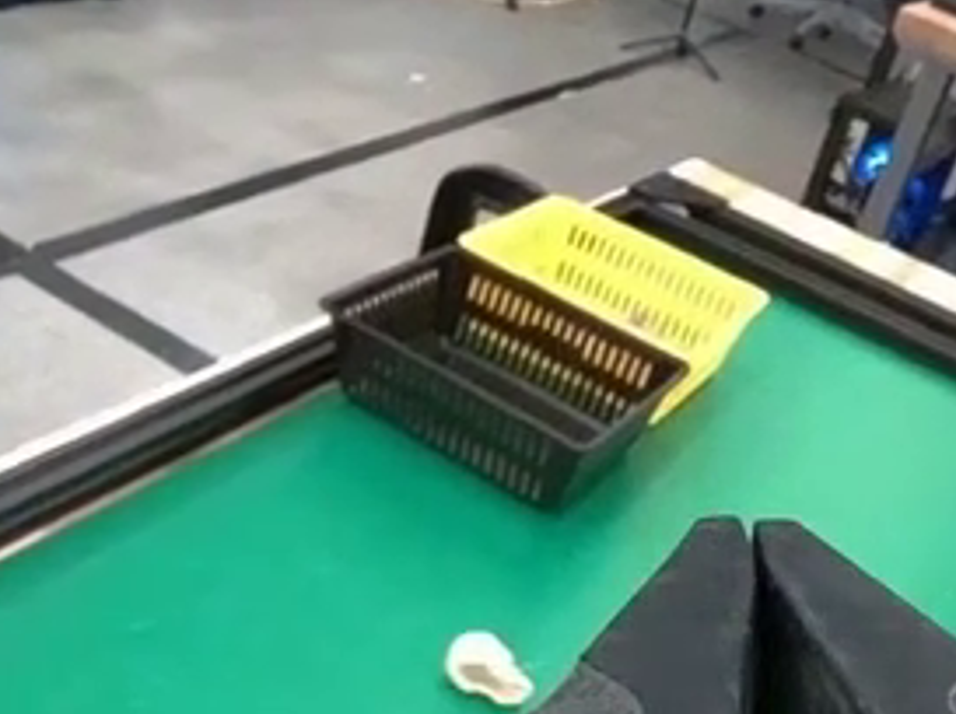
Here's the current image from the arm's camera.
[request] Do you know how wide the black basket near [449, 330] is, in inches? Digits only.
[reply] 6.1
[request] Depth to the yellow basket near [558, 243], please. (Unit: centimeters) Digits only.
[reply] 68.9
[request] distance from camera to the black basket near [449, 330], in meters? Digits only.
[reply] 0.622
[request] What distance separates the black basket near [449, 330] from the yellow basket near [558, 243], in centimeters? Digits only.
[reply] 10.3
